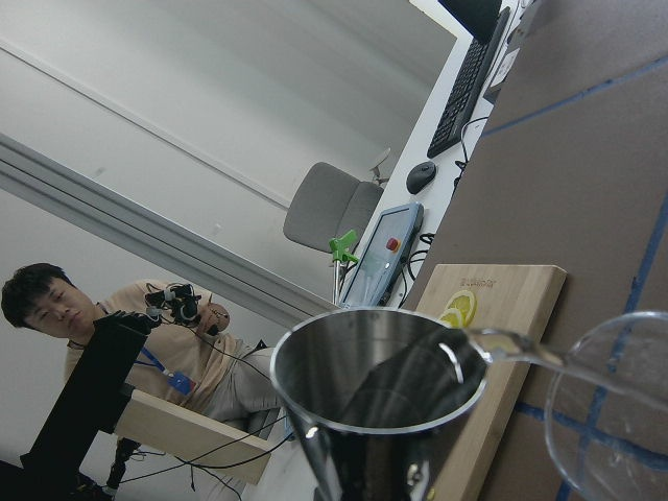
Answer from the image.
Question: Estimate the camera's range to the point at (401, 239). [centimeters] Format: JSON
Answer: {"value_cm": 112.5}

Question: Please tell me the depth of the point at (133, 205) as seen from the camera. [centimeters] Format: JSON
Answer: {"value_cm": 63.9}

Question: Depth reading at the point at (569, 285) (centimeters)? Format: JSON
Answer: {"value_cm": 47.7}

Question: Could you check which is nearer to the camera, the point at (110, 428) or the point at (619, 191)? Format: JSON
Answer: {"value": "point at (619, 191)"}

Question: Work out how far the point at (317, 309) is from the camera's viewpoint. [centimeters] Format: JSON
Answer: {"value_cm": 70.8}

Question: How far is the point at (593, 271) from the point at (133, 205) (centimeters)? Format: JSON
Answer: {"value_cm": 54.7}

